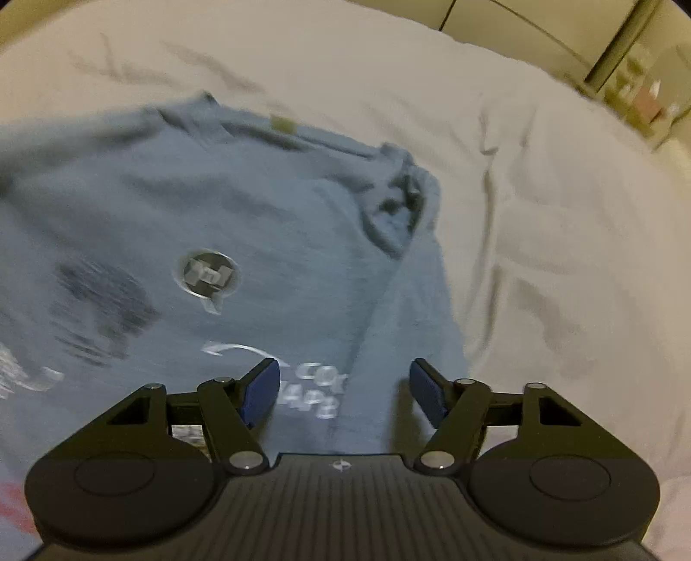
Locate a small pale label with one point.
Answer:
(283, 124)

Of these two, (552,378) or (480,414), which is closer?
(480,414)

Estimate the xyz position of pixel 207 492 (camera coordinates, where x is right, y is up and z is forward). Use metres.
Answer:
(-0.023, -0.035, 0.044)

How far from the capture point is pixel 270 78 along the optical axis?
1.043 ft

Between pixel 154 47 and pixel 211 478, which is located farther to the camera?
pixel 154 47

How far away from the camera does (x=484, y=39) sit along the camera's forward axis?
1163 millimetres

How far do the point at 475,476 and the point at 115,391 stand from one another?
167mm

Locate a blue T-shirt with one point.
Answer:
[268, 242]

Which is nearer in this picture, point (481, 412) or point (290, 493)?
point (290, 493)

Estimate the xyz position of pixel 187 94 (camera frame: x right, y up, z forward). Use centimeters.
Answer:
(-17.3, 22.5, 28.1)

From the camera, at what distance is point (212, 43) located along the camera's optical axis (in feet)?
1.08

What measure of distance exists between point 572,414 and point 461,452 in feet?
0.12

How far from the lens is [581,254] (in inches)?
10.84

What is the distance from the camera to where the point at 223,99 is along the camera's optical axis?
286 millimetres

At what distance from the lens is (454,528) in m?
0.04

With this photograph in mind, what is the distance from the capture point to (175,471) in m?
0.05

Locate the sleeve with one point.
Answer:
(402,203)

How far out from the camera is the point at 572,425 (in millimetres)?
62

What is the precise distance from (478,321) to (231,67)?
408 mm

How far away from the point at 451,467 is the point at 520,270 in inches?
10.94
